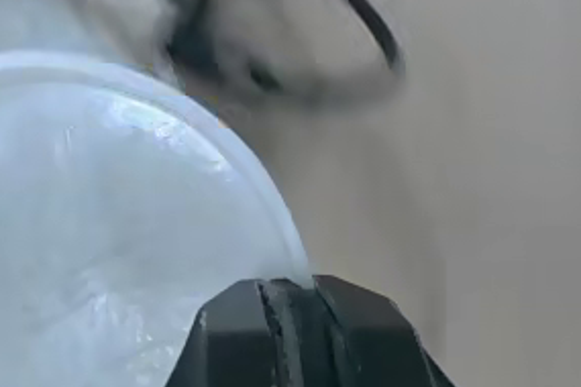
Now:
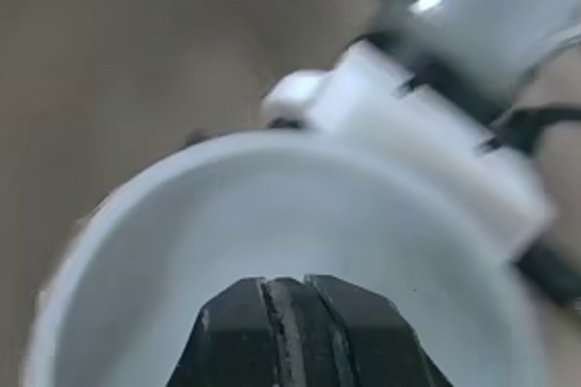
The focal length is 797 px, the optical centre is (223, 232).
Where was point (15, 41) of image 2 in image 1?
out of view
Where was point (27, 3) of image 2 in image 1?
out of view
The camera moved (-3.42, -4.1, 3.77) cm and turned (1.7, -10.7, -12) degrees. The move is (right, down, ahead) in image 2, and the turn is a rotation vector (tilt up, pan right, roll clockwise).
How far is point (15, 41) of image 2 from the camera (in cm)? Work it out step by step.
Same point in image 1: out of view, so can't triangulate
Depth ≈ 26.8 cm
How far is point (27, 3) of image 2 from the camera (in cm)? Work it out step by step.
Same point in image 1: out of view, so can't triangulate
Depth ≈ 27.4 cm
